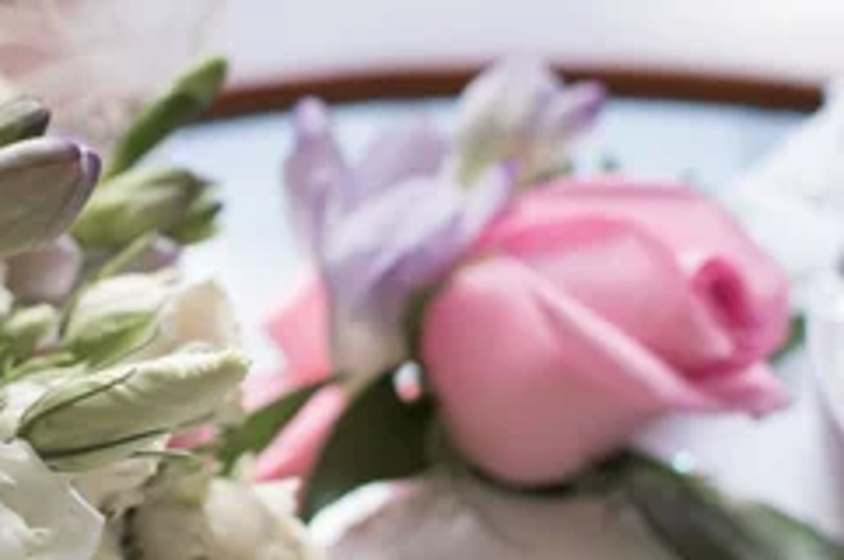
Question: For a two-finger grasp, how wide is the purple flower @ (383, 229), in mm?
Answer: approx. 40 millimeters

